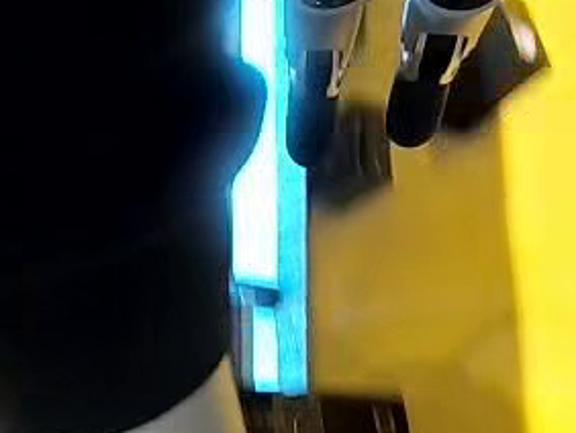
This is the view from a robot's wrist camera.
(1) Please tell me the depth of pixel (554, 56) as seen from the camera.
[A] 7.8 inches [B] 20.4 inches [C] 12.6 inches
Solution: [B] 20.4 inches
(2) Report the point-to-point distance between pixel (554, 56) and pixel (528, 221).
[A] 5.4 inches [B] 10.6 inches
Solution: [A] 5.4 inches
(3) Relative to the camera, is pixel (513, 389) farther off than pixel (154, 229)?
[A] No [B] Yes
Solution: [B] Yes
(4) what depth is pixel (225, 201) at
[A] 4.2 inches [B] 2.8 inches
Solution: [B] 2.8 inches
